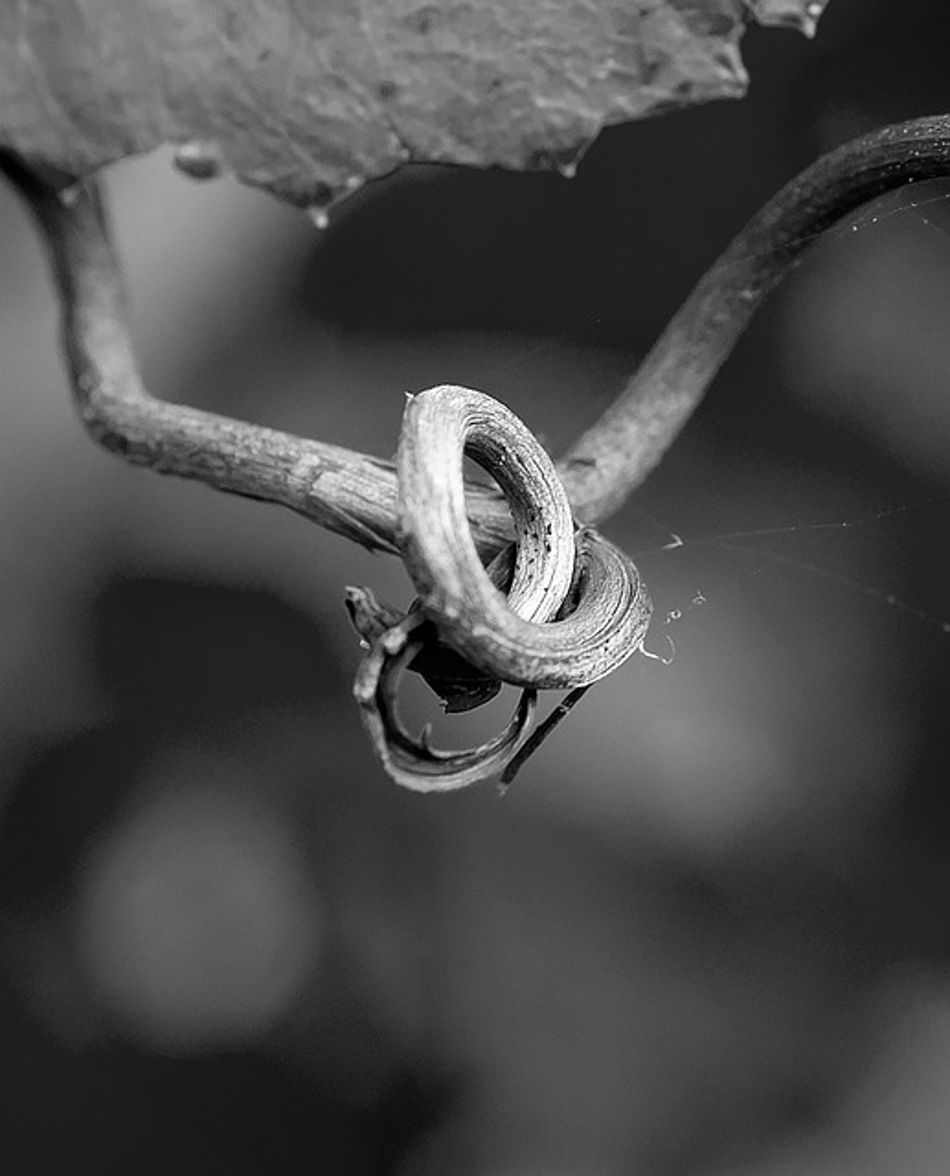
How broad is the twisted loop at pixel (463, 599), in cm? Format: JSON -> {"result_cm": 1.5}
